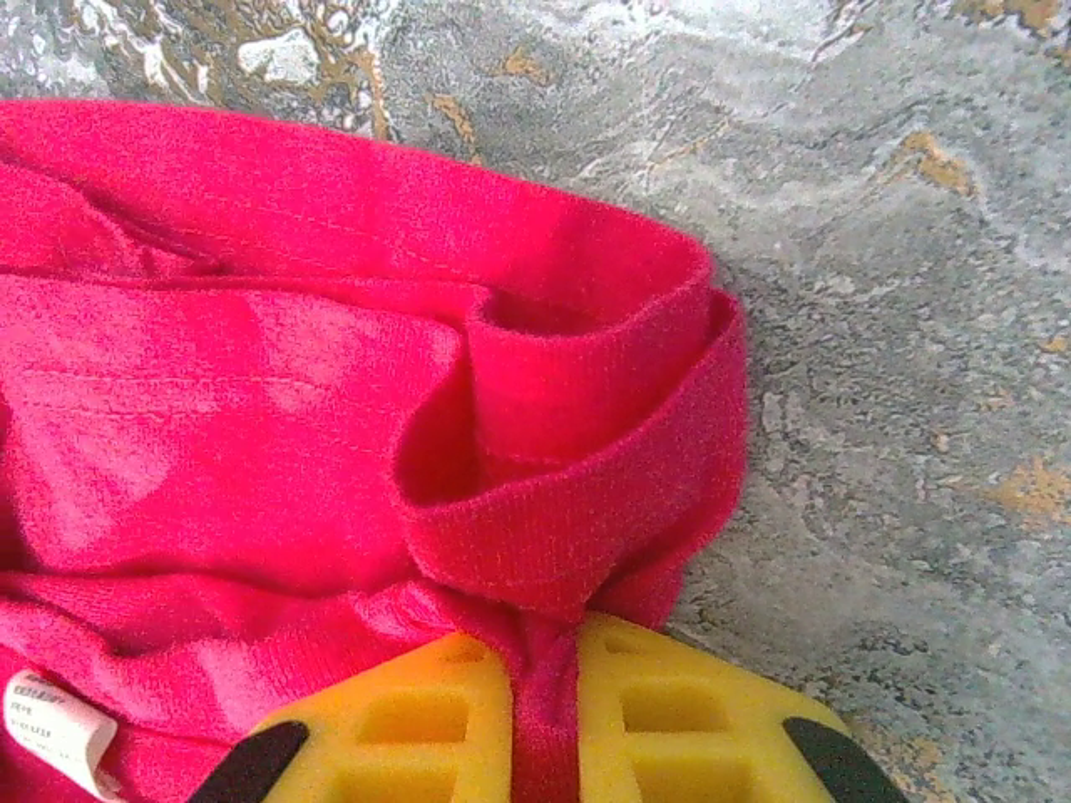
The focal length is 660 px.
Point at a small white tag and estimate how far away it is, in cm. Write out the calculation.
Position in the image: (59, 723)
Endpoints: (50, 765), (91, 706)
Apparent span = √((91 - 50)² + (765 - 706)²) = 72 px
True span ≈ 1.3 cm
Depth = focal length · true span / apparent span = 660 · 1.3 / 72 = 11.9 cm
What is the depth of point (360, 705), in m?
0.069
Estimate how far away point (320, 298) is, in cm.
9.4
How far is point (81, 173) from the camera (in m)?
0.112
